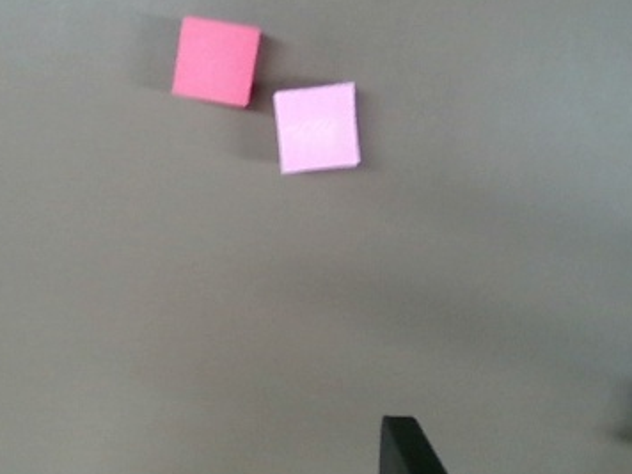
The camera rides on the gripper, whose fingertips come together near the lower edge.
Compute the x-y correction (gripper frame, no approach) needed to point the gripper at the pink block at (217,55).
0.7 centimeters right, then 13.7 centimeters up

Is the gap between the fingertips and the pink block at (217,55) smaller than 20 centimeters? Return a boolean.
False

